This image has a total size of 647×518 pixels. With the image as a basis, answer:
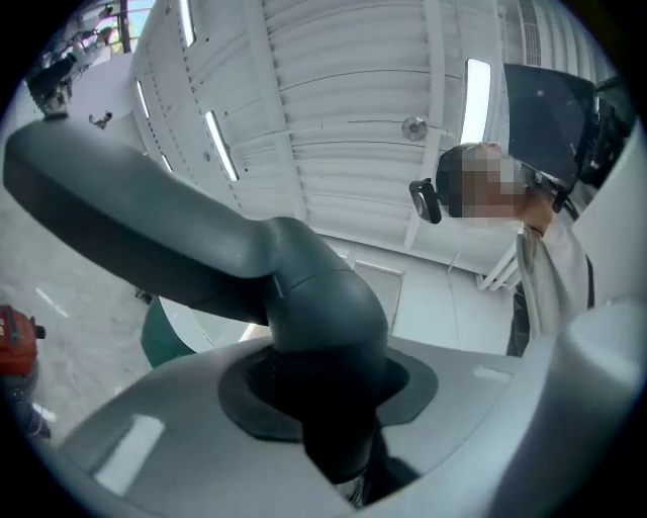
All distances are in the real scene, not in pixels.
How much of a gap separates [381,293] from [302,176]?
2054 mm

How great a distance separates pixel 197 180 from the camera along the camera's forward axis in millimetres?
3431

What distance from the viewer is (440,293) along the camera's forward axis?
5.517 ft

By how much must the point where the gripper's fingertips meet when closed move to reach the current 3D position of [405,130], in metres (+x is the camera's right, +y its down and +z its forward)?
(0.654, -1.055, 0.796)

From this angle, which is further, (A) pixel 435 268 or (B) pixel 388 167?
(A) pixel 435 268

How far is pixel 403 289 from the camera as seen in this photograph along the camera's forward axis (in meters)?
1.847

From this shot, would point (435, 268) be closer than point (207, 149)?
Yes

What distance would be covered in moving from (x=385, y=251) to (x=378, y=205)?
0.756 metres

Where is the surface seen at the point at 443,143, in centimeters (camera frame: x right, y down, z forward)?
(118.7, -111.4, 104.6)

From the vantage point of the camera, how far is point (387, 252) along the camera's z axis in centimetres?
230.3

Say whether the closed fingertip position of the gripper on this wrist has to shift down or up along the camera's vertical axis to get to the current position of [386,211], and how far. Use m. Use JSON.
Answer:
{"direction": "up", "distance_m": 0.668}

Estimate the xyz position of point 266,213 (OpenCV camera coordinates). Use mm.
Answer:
(-1233, -950, 3210)

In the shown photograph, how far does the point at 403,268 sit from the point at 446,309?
0.799 m

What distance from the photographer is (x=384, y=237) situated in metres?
2.259

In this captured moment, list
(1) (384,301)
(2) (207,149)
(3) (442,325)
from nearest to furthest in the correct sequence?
(3) (442,325)
(1) (384,301)
(2) (207,149)

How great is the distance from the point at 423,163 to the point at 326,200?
1432 millimetres

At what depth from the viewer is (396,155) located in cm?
139.0

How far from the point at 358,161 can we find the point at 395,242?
1.256m

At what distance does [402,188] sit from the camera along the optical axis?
1.628m

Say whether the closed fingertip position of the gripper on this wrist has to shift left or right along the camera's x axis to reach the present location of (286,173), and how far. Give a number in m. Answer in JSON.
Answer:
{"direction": "left", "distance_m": 0.509}

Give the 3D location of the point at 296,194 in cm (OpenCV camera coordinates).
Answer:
(-39.8, -98.0, 229.3)

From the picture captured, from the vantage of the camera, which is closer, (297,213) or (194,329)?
(194,329)

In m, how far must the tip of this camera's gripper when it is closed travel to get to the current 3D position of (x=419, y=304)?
2.039

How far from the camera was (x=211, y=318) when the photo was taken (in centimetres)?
200.1

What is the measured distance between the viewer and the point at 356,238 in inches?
91.23

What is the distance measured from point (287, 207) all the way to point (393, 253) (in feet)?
6.740

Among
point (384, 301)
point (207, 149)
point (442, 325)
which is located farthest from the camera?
point (207, 149)
